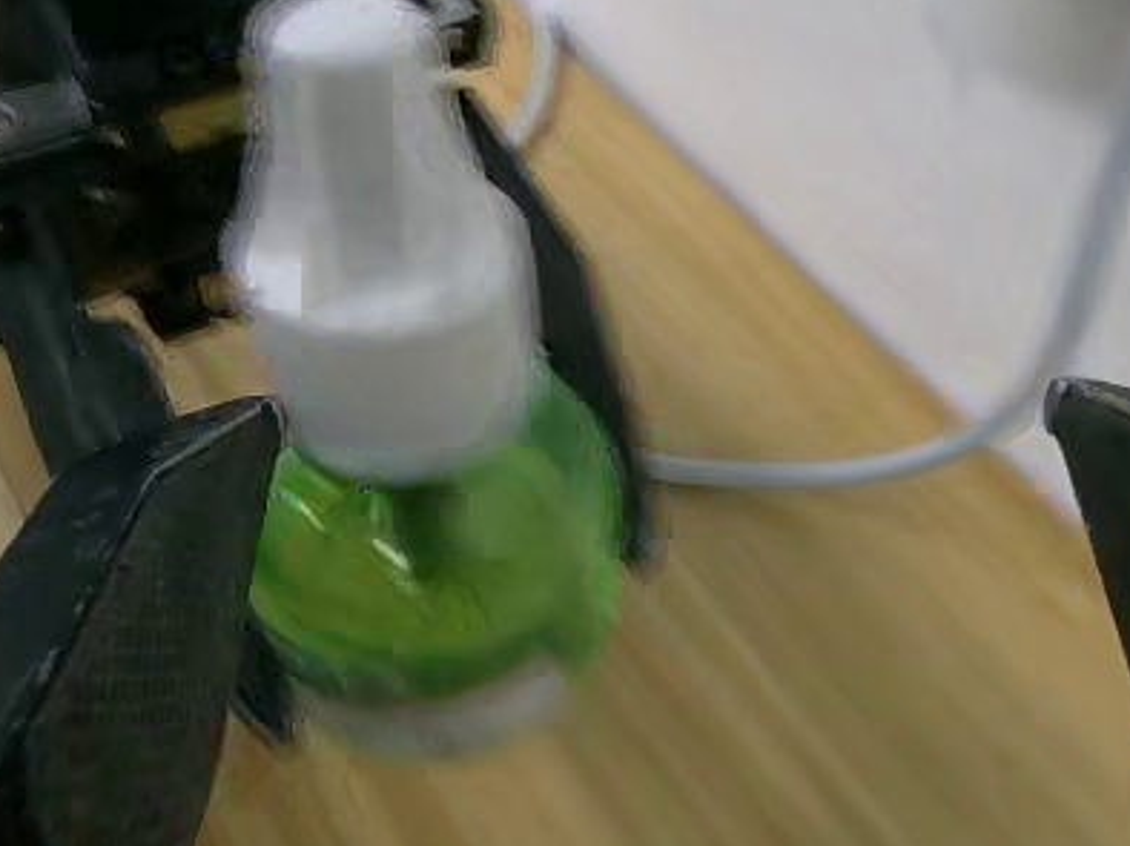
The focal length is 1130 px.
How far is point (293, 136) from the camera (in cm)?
9.2
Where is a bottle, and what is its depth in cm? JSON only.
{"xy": [440, 552], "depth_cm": 11.5}
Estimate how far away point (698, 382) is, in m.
0.360
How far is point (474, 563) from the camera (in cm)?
11.6
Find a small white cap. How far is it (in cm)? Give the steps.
Location: (382, 259)
Opposite edges: (242, 278), (499, 195)
Size in the image = sqrt((499 - 242)^2 + (278 - 195)^2) = 270 px
Real size: about 2.4 cm
Distance = focal length * real size / size in the image = 1130 * 2.4 / 270 = 10.0 cm
